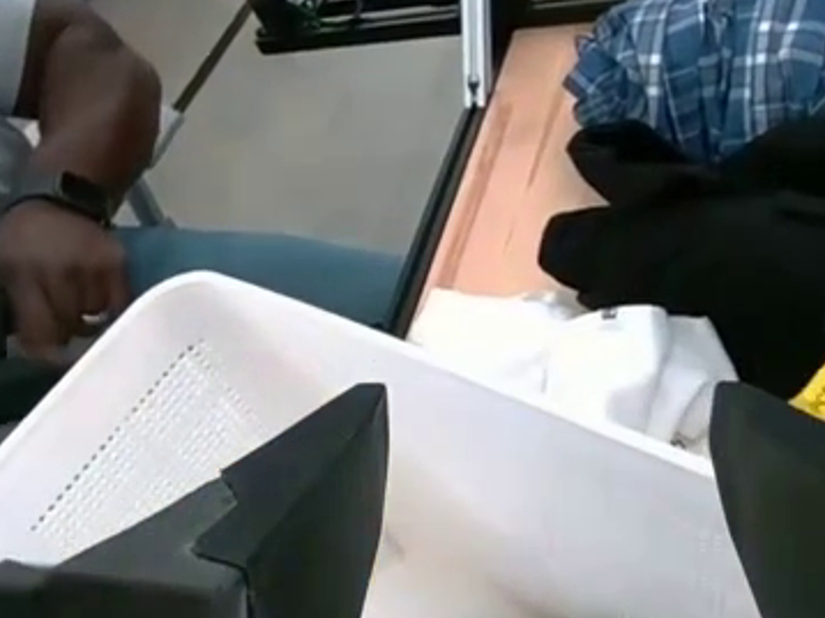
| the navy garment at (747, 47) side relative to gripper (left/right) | right |
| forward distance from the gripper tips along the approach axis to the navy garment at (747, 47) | 36 centimetres |
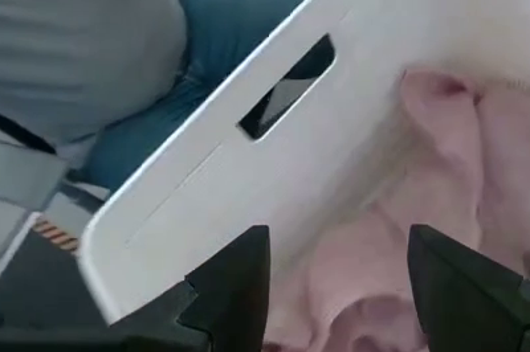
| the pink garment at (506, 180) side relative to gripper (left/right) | right |
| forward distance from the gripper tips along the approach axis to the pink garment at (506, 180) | 17 centimetres |
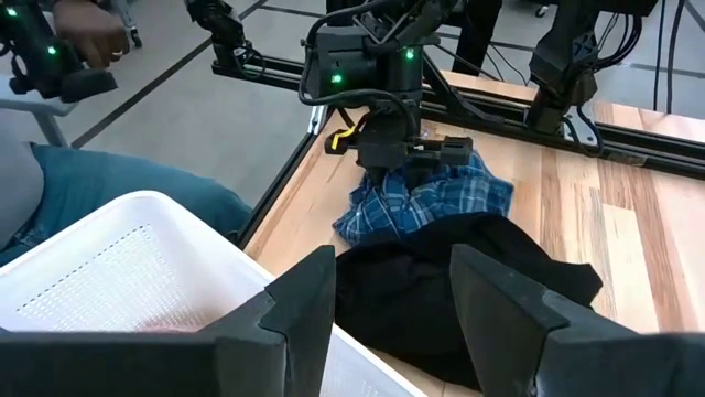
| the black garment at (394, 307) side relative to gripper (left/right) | right |
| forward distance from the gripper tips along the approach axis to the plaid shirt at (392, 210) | 30 centimetres |
